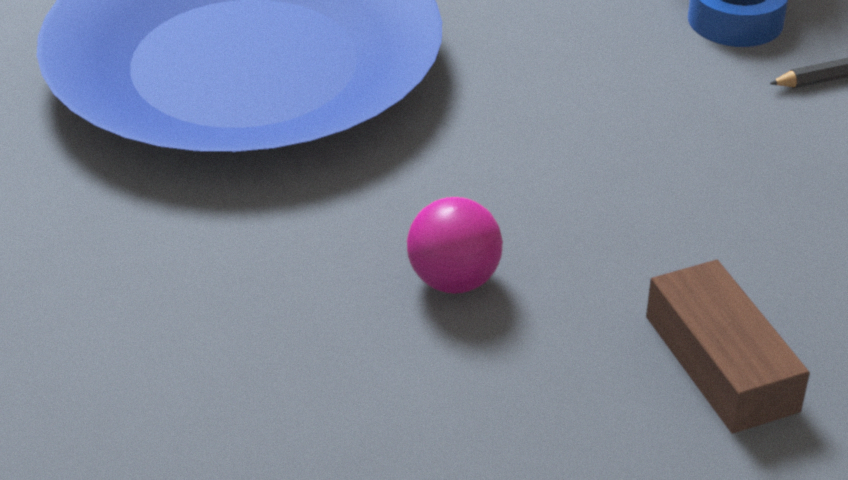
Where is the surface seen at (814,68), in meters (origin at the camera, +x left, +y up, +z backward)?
(-0.191, 0.084, -0.769)

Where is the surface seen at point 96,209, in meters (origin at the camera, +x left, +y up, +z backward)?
(0.146, 0.014, -0.702)

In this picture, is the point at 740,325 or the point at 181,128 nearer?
the point at 740,325

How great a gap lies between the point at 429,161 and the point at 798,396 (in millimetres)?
213

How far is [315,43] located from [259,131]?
0.270 feet

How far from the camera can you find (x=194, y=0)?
823mm

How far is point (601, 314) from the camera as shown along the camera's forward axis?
650mm

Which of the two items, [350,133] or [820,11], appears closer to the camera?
[350,133]

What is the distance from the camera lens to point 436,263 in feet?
2.086

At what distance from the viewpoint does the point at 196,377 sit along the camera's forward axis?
2.043 feet

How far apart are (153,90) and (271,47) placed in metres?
0.066

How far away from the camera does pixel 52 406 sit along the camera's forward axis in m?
0.611

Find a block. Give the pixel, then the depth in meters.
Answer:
(726, 346), 0.603 meters

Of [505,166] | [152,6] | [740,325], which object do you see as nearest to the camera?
[740,325]

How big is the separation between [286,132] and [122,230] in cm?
8.9

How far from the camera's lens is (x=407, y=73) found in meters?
0.749

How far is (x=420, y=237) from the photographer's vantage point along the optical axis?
0.639m

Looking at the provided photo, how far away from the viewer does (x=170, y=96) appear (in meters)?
0.761
